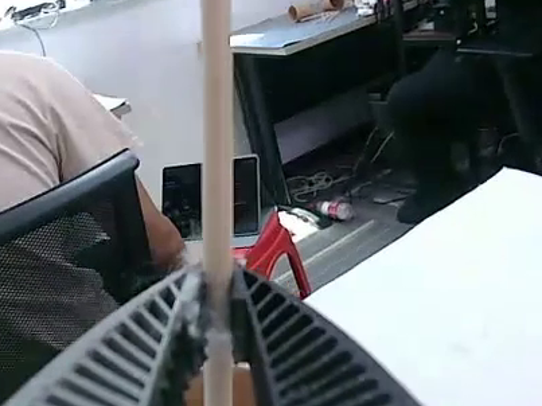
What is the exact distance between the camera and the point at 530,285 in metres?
0.60

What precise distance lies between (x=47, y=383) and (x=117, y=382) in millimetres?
10

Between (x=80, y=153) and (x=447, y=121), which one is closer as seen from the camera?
(x=80, y=153)

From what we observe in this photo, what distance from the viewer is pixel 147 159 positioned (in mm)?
2571

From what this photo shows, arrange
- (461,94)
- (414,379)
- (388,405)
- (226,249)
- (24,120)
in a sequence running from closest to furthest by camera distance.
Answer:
(388,405)
(226,249)
(414,379)
(24,120)
(461,94)

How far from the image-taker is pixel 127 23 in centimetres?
240.3

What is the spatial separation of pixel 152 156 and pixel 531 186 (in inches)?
78.98

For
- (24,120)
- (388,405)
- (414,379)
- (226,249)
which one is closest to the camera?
(388,405)

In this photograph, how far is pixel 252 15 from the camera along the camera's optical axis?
266.8cm

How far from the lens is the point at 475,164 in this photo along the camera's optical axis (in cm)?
204.5

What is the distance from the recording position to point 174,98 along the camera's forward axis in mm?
2568

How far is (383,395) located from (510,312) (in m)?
0.52

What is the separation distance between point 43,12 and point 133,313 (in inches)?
95.18

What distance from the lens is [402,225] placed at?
224.6 centimetres

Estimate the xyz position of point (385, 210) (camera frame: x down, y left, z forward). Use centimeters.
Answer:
(2.7, -44.1, 237.0)

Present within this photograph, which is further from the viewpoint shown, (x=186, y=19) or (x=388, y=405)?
(x=186, y=19)

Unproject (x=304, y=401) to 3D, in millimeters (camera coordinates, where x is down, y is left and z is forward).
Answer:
(30, -5, 95)

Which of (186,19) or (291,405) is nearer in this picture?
(291,405)

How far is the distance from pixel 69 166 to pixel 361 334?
1.463ft

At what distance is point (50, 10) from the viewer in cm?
225.8

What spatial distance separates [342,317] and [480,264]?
0.16 metres

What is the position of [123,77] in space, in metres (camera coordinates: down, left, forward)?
(-0.514, 0.605, 2.440)

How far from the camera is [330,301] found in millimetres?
646
